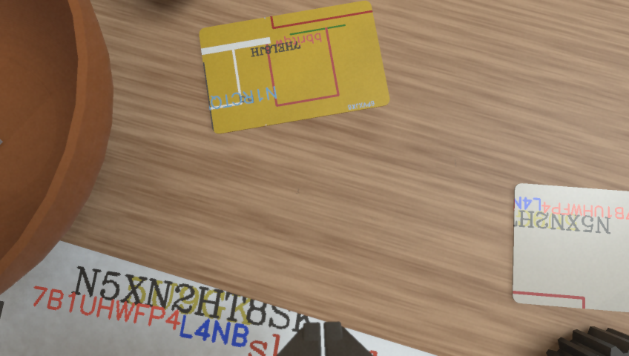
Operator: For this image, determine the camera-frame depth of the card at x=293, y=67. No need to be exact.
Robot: around 0.17 metres
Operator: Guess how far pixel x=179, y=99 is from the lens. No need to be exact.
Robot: around 0.17 metres
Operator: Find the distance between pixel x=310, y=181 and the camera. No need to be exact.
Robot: around 0.17 metres
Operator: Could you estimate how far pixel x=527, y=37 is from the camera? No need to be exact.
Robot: around 0.17 metres
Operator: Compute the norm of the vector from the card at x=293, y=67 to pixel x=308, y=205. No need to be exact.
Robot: around 0.07 metres
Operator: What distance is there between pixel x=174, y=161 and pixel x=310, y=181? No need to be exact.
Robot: around 0.07 metres
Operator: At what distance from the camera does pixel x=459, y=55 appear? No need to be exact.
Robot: around 0.17 metres
